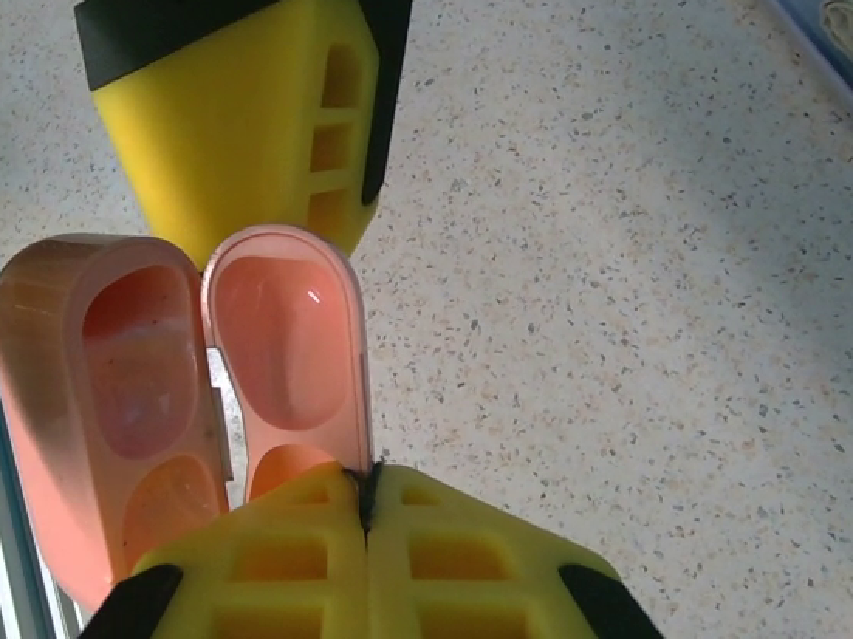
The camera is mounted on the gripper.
Question: Distance from the end of the fingers to the salmon-pink charging case at pixel (104, 322), please. Reply in plain English.
Answer: From the end effector fingertips to the salmon-pink charging case at pixel (104, 322) it is 47 mm.

